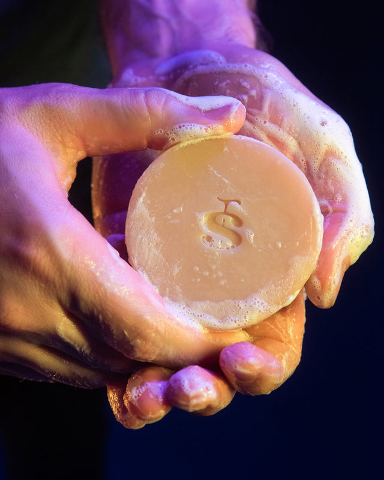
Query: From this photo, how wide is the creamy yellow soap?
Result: About 3.1 in.
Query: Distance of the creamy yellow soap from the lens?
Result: 10.2 in, roughly.
